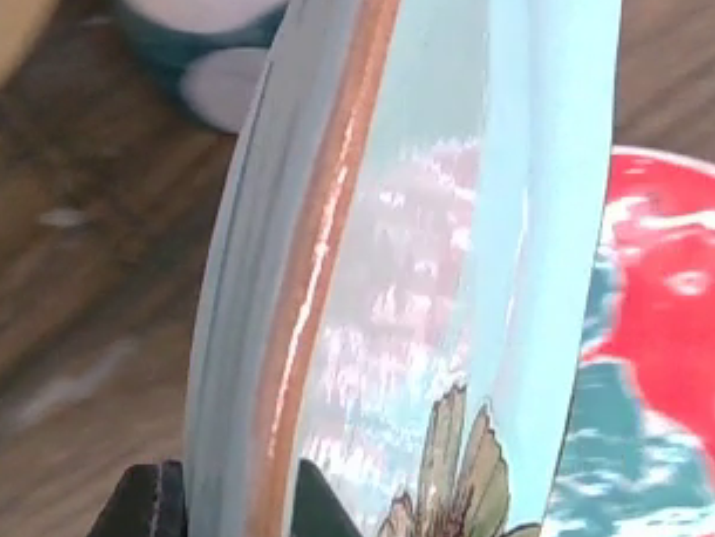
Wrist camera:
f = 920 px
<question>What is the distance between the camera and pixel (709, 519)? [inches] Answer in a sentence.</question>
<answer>Measured from the camera, pixel (709, 519) is 13.9 in away.</answer>
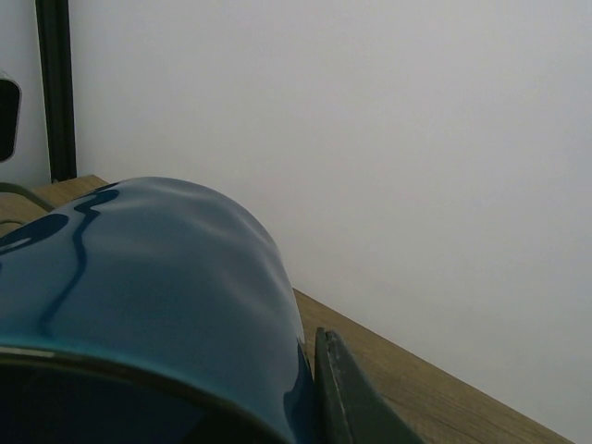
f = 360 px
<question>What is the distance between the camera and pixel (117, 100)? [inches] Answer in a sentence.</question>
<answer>Measured from the camera, pixel (117, 100) is 20.8 in away.</answer>
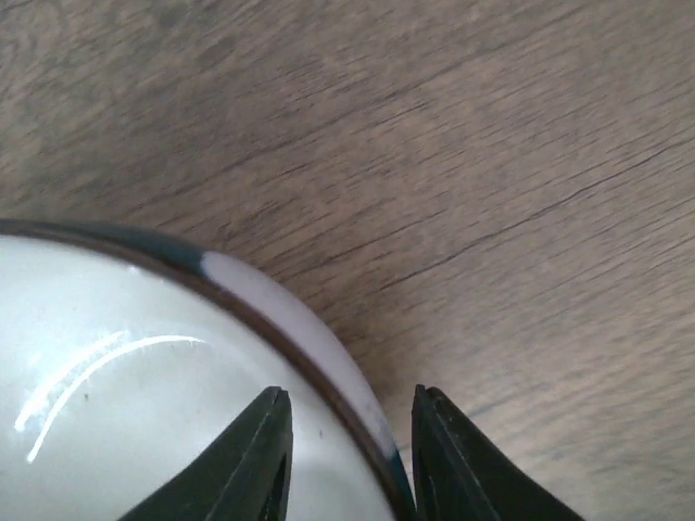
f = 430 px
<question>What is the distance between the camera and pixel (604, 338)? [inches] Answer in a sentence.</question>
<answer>Measured from the camera, pixel (604, 338) is 4.4 in away.</answer>
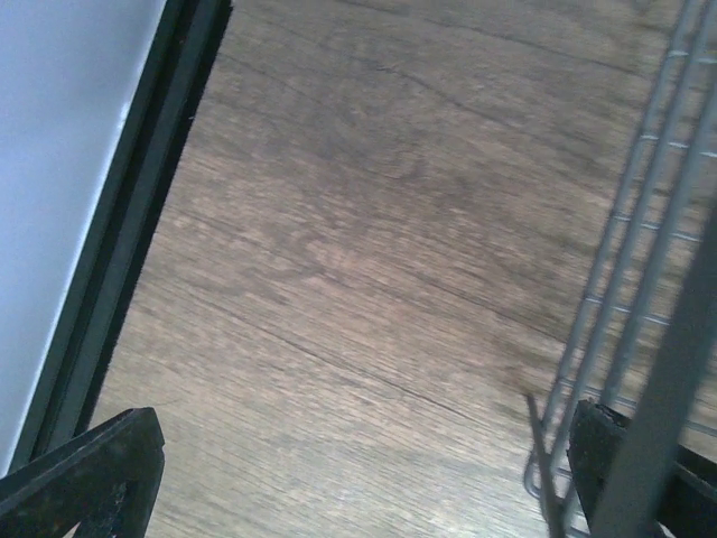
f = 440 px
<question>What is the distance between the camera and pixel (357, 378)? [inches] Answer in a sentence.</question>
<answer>Measured from the camera, pixel (357, 378) is 7.2 in away.</answer>
